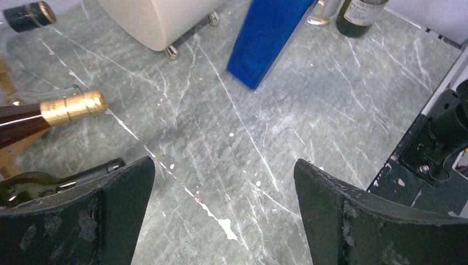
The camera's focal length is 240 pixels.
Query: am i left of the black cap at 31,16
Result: Nope.
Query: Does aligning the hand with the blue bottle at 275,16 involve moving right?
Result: Yep.
